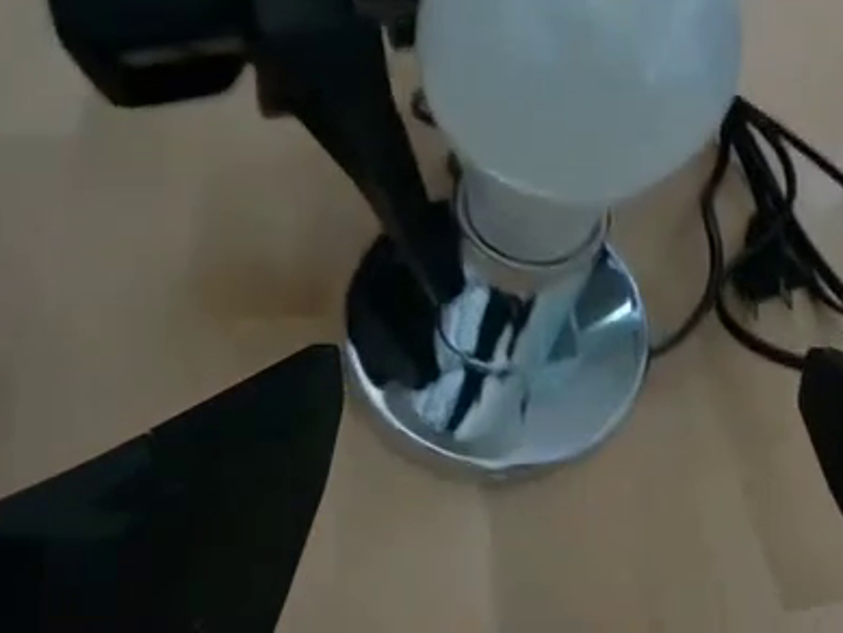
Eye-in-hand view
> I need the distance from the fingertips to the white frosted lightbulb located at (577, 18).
It's 5.4 cm.
